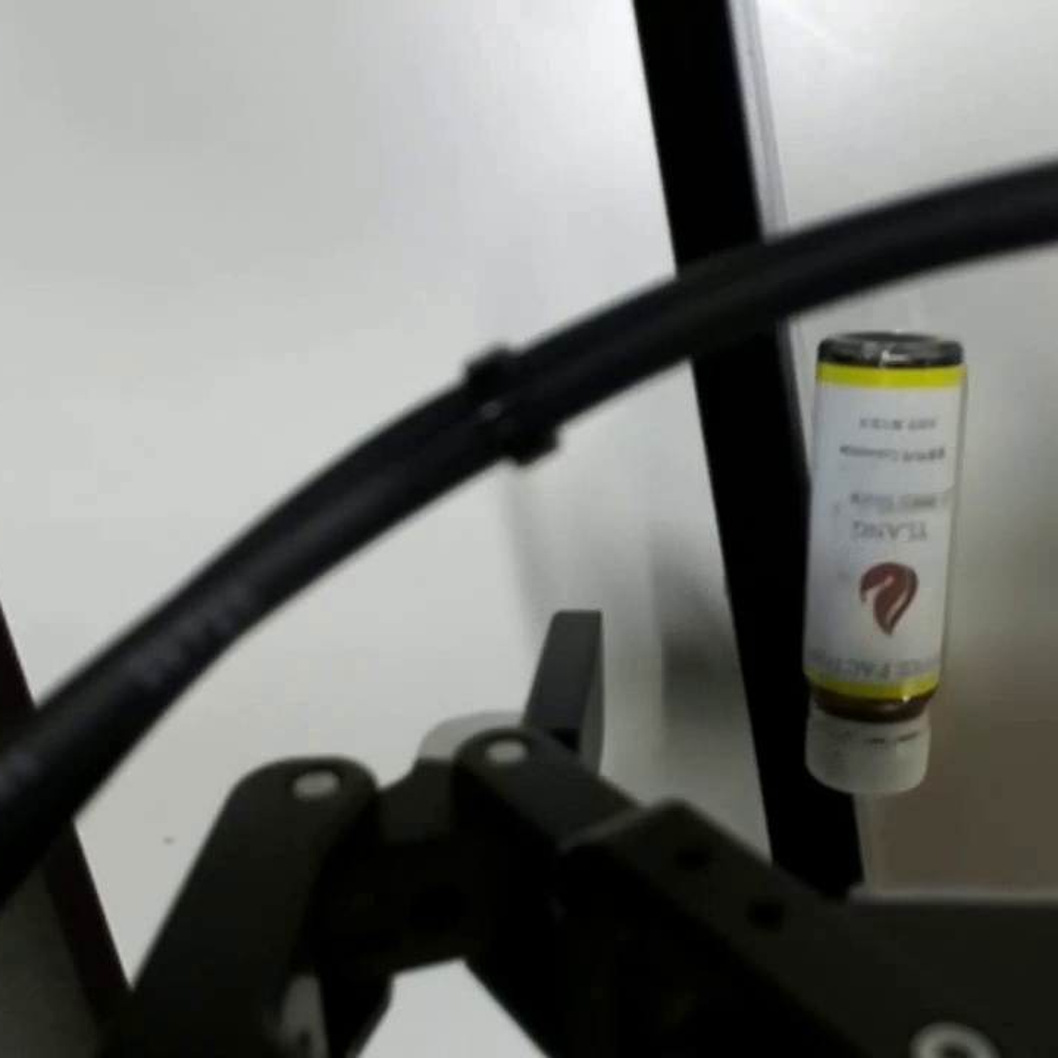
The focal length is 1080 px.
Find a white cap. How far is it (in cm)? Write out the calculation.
Location: (864, 754)
Edges: (805, 748), (928, 756)
Apparent size = √((928 - 805)² + (756 - 748)²) = 123 px
Real size ≈ 2.2 cm
Depth = focal length · real size / apparent size = 1080 · 2.2 / 123 = 19.3 cm
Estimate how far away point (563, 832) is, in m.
0.099
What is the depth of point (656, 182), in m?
0.186
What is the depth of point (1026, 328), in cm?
18.4
